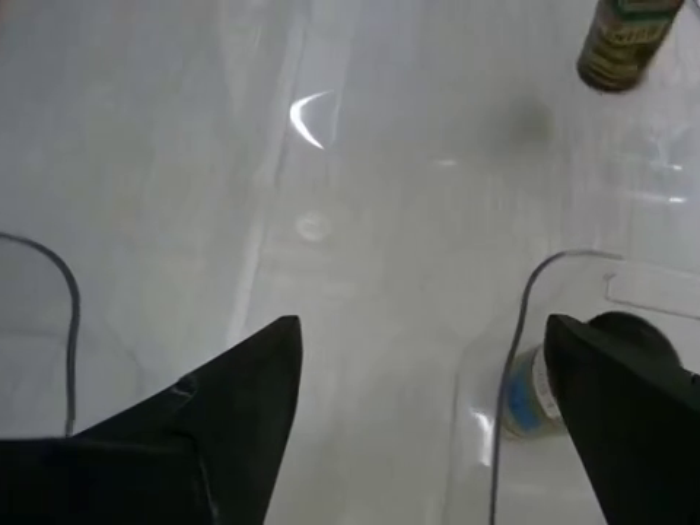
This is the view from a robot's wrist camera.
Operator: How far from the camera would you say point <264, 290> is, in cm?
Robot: 28.3
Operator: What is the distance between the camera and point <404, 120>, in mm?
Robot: 341
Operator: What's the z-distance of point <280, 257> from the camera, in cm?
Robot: 29.2
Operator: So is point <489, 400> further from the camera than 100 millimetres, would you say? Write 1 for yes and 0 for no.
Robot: 1
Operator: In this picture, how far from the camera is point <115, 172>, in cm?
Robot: 30.1
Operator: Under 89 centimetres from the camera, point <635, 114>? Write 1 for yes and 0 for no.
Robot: 1
